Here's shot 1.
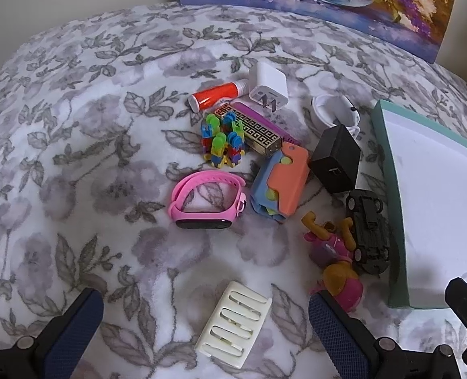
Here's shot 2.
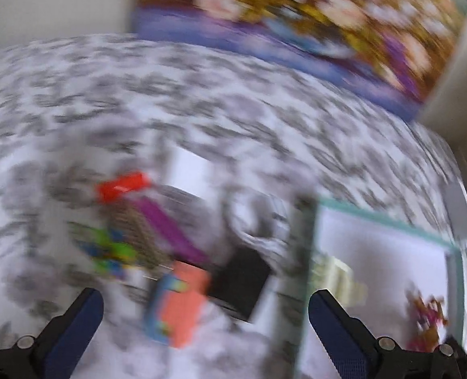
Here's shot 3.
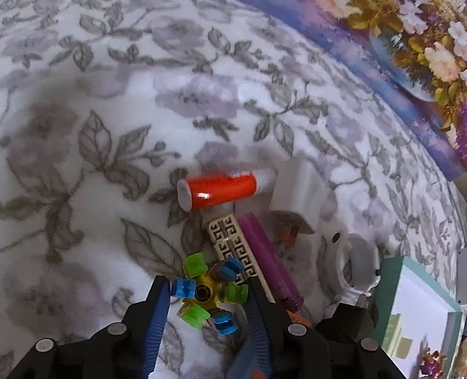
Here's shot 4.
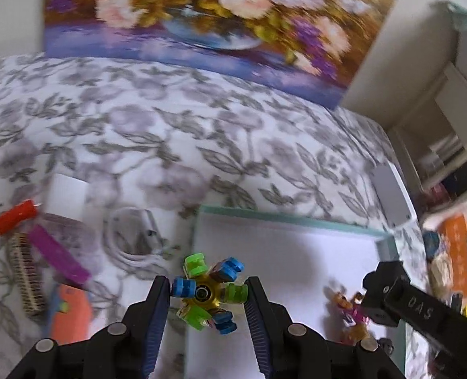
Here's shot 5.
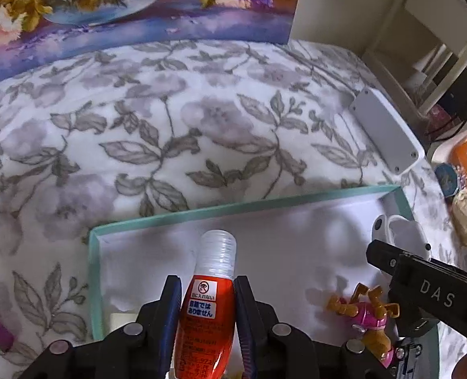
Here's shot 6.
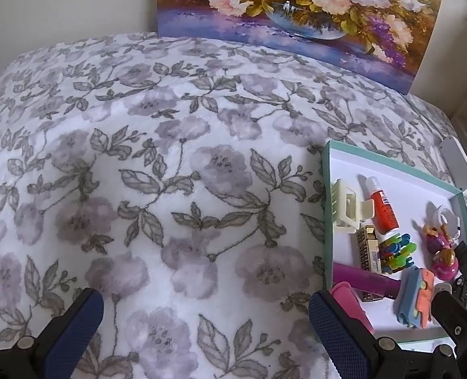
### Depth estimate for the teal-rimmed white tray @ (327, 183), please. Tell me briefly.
Roughly 257 mm from the viewpoint.

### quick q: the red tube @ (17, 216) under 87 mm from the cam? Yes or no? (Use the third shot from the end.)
no

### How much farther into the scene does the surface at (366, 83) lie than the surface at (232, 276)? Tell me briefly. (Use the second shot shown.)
215 mm more distance.

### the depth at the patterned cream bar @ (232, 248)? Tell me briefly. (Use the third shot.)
Maybe 149 mm.

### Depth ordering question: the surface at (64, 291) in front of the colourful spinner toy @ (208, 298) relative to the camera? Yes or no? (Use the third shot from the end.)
no

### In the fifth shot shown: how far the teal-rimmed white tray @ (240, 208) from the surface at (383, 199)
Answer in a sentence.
The distance is about 175 mm.

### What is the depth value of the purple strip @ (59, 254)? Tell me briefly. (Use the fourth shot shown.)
Depth: 180 mm.

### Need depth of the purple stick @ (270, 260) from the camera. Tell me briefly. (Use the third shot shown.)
Depth: 164 mm.

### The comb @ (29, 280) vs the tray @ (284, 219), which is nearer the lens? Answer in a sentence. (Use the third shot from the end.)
The comb is closest.

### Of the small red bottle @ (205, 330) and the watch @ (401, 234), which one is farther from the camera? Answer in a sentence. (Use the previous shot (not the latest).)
It would be the watch.

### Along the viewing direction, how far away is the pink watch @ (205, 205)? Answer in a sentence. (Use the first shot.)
It's roughly 212 mm from the lens.

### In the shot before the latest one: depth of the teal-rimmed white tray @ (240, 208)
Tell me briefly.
About 177 mm.

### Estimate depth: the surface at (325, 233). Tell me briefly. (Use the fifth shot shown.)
Depth: 206 mm.

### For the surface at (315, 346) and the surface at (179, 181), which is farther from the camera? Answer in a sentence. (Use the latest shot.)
The surface at (179, 181) sits farther back.

